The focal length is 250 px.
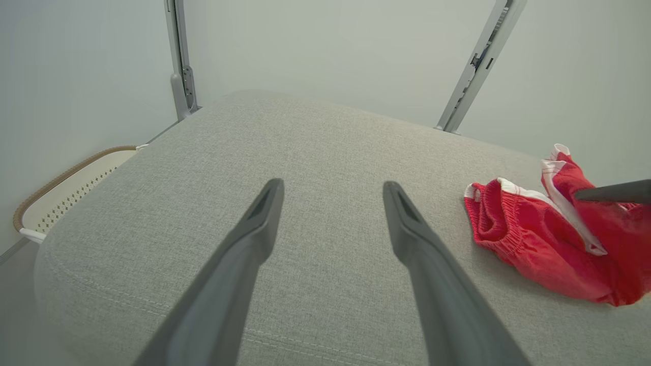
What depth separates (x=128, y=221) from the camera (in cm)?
24.7

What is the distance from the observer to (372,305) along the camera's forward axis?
231mm

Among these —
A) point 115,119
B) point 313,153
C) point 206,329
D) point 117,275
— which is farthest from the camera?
point 115,119

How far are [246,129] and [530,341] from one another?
441mm

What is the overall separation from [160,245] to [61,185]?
18.97 inches

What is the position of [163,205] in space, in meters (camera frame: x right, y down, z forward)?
(-0.177, 0.033, 0.267)

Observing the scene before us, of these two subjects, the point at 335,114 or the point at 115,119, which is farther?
the point at 115,119

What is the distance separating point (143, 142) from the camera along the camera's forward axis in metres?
0.737

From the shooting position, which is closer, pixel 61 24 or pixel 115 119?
pixel 61 24

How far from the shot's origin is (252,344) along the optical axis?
207mm

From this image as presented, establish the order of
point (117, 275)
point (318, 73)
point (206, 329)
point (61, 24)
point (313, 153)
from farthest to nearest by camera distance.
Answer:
point (318, 73)
point (61, 24)
point (313, 153)
point (117, 275)
point (206, 329)

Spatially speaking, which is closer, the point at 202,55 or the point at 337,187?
the point at 337,187

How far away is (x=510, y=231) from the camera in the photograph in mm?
252

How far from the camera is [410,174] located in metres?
0.373

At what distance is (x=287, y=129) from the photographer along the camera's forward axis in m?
0.416

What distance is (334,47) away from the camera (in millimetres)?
824

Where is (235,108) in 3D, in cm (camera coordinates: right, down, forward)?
(-17.0, -12.6, 46.5)

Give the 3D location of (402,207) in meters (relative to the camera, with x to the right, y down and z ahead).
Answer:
(0.029, 0.012, 0.092)

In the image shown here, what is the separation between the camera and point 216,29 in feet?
2.749

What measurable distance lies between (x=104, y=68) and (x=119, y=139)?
18.2cm

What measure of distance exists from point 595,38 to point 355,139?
0.854 meters

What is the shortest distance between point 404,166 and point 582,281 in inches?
9.38

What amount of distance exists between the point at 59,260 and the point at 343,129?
15.72 inches
